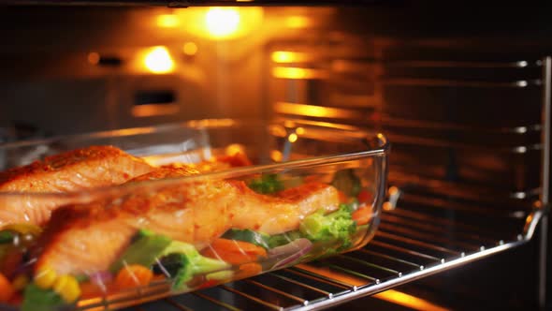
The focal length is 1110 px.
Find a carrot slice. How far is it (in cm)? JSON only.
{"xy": [234, 251], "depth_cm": 62.0}
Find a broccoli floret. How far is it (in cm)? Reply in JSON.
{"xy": [186, 263], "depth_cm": 59.6}
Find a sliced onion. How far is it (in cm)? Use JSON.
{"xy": [289, 252], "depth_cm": 64.2}
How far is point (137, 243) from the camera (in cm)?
58.2
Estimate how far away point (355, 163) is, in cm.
66.5
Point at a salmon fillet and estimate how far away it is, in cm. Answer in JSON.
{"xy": [169, 217], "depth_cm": 59.0}
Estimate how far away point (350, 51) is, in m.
0.913
